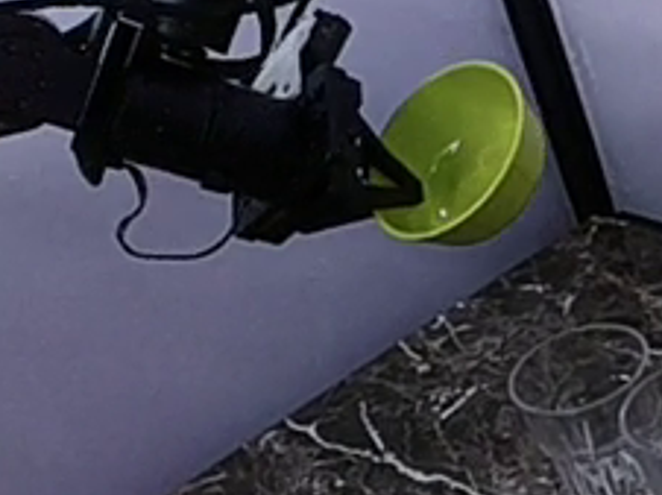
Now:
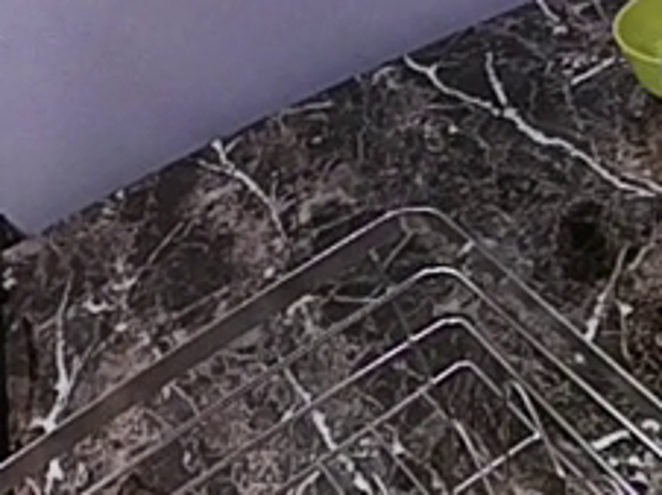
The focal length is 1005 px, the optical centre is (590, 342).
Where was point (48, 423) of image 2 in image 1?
out of view
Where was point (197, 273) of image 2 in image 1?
out of view
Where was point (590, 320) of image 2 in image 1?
out of view
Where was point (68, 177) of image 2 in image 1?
out of view
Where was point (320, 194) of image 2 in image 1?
out of view
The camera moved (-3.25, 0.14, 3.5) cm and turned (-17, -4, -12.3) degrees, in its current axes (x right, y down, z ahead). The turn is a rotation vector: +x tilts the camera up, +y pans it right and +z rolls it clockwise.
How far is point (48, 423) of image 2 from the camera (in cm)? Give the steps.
Match in image 1: out of view, so can't triangulate
Depth by eye ≈ 54.5 cm
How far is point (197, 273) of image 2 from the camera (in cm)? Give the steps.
Match in image 1: out of view, so can't triangulate
Depth by eye ≈ 61.4 cm
